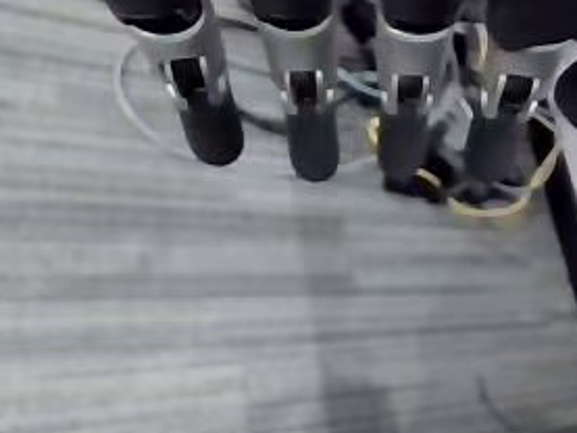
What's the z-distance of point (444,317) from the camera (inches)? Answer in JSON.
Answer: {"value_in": 32.2}
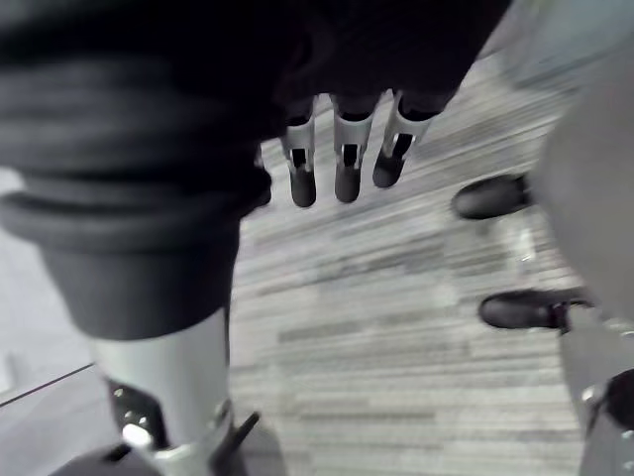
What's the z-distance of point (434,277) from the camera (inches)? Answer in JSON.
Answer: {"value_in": 25.3}
